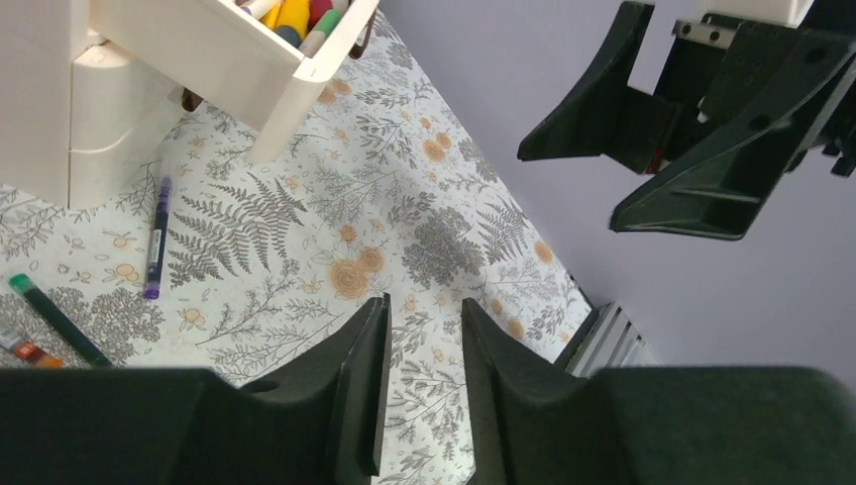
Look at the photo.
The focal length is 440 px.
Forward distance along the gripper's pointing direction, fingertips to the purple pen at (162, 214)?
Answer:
0.174 meters forward.
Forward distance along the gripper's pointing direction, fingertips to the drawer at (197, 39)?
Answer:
0.148 meters forward.
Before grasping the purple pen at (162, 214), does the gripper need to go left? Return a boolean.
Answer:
True
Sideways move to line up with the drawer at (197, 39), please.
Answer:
Something like 0.121 meters left.
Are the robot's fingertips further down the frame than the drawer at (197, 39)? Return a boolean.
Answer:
True.
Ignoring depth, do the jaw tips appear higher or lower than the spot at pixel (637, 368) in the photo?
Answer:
In the photo, the jaw tips appear higher than the spot at pixel (637, 368).
